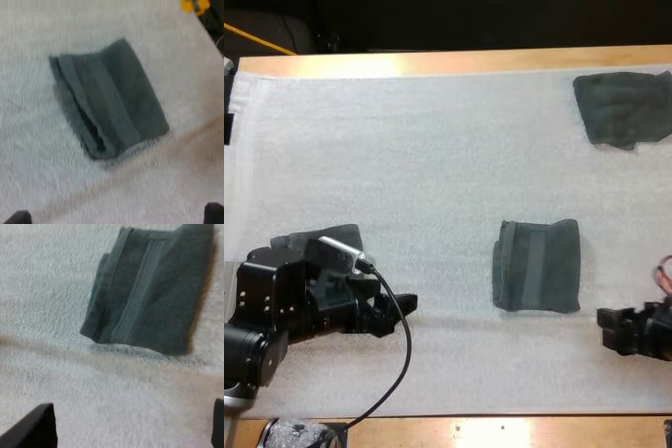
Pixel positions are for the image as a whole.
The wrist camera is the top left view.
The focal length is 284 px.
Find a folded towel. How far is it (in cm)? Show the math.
Position in the image: (106, 98)
Edge pixels: (87, 54), (130, 146)
Size in the image = √((130 − 87)² + (146 − 54)²) = 102 px
Actual size ≈ 14.3 cm
Depth = focal length × actual size ÷ size in the image = 284 × 14.3 ÷ 102 = 39.8 cm
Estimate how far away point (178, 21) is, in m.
0.54
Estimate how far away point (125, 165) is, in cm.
38.0
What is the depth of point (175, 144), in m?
0.44
